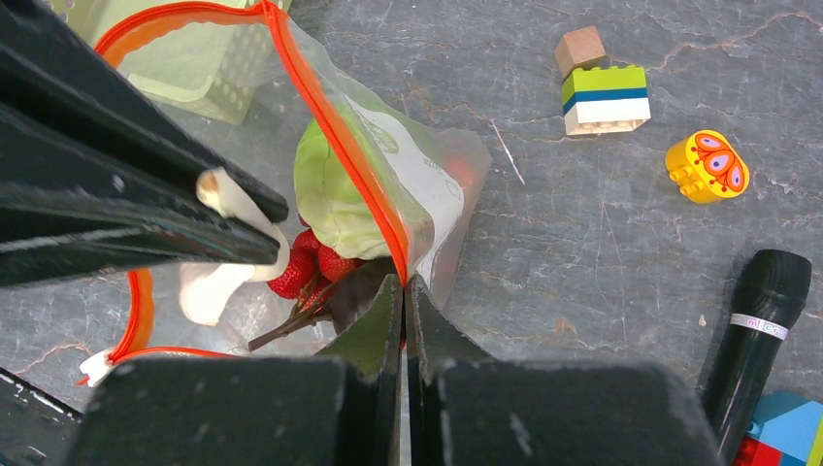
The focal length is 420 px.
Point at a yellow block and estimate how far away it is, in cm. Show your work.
Pixel: (707, 167)
Endpoints: (685, 140), (727, 198)
Apparent size = sqrt((727 - 685)^2 + (198 - 140)^2) = 72 px
Physical size: about 6.0 cm
Distance from the camera = focal length * physical size / apparent size = 420 * 6.0 / 72 = 35.0 cm
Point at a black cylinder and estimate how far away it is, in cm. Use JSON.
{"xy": [775, 277], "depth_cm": 33.9}
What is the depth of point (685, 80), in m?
0.400
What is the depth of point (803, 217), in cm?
38.2
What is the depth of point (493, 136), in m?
0.396
